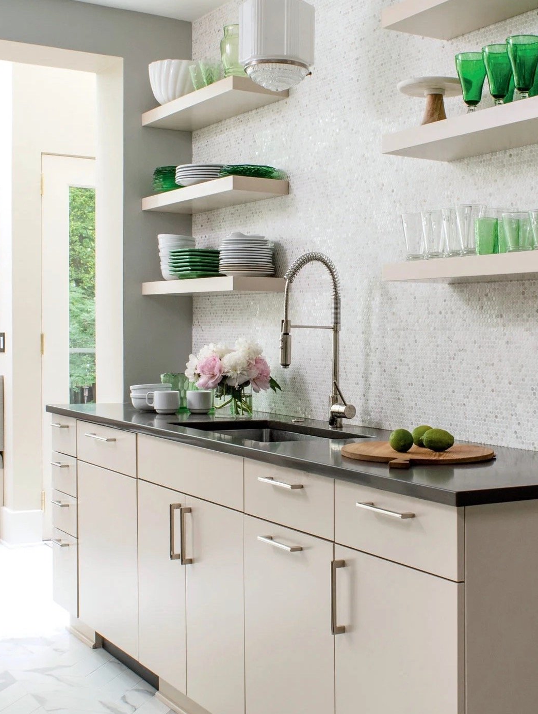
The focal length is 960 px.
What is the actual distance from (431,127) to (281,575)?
3.85ft

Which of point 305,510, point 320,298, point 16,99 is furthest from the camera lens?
point 16,99

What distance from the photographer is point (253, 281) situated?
3.47 meters

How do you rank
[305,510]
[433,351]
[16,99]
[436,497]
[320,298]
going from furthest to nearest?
[16,99]
[320,298]
[433,351]
[305,510]
[436,497]

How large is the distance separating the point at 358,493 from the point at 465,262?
0.65m

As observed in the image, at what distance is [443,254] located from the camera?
246 cm

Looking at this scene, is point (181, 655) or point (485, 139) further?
point (181, 655)

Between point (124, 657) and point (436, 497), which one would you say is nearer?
point (436, 497)

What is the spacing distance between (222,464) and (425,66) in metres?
1.31

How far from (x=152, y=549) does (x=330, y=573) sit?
1.04 meters

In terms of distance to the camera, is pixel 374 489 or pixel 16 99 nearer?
pixel 374 489

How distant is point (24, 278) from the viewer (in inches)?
212

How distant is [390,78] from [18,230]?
9.73 feet

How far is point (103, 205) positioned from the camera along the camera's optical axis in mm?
4290

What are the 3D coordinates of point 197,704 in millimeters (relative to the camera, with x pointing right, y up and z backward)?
(-216, -1044, -2858)

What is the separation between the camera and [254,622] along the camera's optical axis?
244 cm

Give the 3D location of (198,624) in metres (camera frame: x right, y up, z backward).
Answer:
(-0.20, -0.77, -2.73)

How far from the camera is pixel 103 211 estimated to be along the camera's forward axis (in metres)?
4.28

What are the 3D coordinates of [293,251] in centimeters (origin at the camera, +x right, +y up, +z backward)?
(9, 38, -349)

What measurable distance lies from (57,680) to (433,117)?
7.18ft

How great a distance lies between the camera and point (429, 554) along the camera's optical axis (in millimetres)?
1812

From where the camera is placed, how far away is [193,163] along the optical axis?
395 centimetres

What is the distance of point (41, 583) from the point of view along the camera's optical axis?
4593 mm
